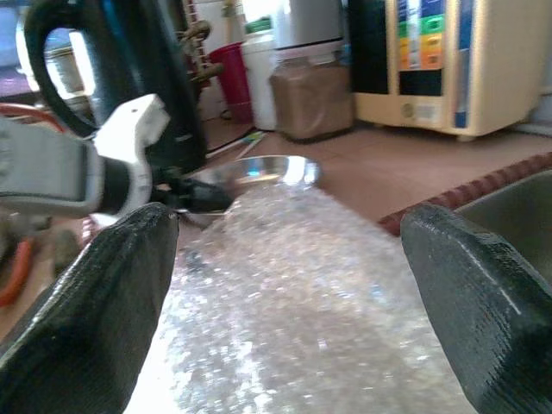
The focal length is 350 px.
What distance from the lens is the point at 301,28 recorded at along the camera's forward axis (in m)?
0.516

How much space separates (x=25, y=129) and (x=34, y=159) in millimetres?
19

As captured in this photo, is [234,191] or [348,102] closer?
[234,191]

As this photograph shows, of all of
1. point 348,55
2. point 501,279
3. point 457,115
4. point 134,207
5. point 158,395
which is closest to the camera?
point 501,279

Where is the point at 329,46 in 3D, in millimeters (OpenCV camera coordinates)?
(81, -235, 514)

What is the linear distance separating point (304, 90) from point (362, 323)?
0.420m

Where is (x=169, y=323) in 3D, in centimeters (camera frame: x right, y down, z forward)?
(-6.4, 7.2, 20.6)

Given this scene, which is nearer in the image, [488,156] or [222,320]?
[222,320]

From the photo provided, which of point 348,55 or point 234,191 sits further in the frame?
point 348,55

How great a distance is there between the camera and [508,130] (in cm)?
45.0

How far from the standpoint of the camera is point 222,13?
82.7cm

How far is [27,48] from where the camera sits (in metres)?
0.419

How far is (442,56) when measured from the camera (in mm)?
401

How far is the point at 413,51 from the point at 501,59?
0.320ft

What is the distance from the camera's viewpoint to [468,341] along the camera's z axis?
0.070m

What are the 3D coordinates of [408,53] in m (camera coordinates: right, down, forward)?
(0.169, -0.190, 0.437)

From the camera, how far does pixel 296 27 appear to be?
51.6cm

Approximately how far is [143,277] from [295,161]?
33.7 centimetres

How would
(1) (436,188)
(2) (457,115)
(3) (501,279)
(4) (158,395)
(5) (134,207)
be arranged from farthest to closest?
(2) (457,115) > (1) (436,188) > (5) (134,207) > (4) (158,395) > (3) (501,279)

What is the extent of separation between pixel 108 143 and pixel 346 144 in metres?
0.335

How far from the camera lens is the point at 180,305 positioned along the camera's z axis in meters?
0.214

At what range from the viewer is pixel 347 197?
36.6 cm
